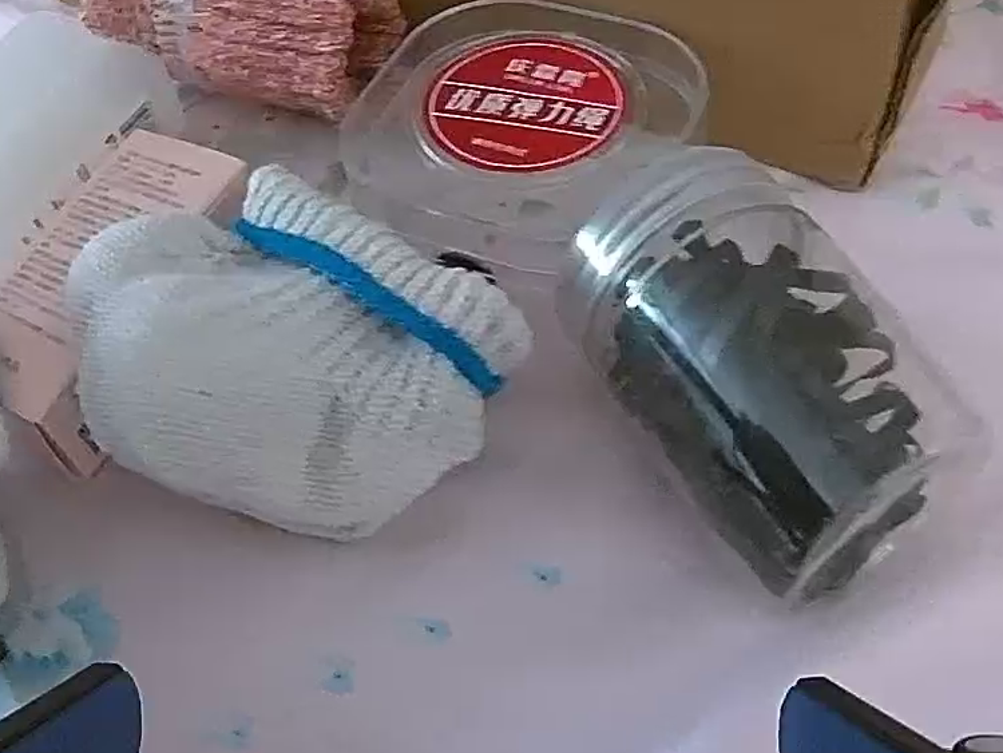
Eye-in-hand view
Roughly how long would you say the jar near (x=783, y=392) is?
around 3.2in
Tell me how far into the scene the pink knitted roll sits, measured from the camera.
around 8.6in
distance the small carton near (x=145, y=174) and the jar near (x=783, y=392)
around 6.1in
